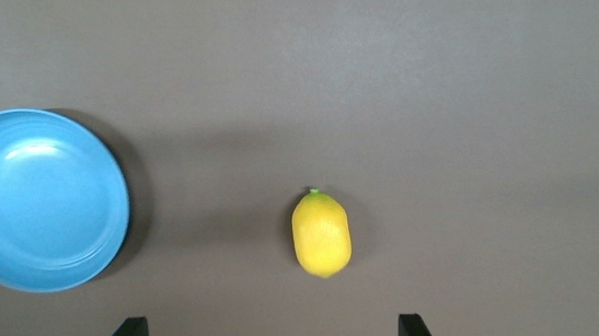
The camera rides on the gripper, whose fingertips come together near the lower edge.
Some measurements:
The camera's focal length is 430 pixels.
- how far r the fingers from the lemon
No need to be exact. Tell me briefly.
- Approximately 26 centimetres.
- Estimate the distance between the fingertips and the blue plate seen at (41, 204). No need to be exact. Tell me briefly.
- That's about 41 centimetres.
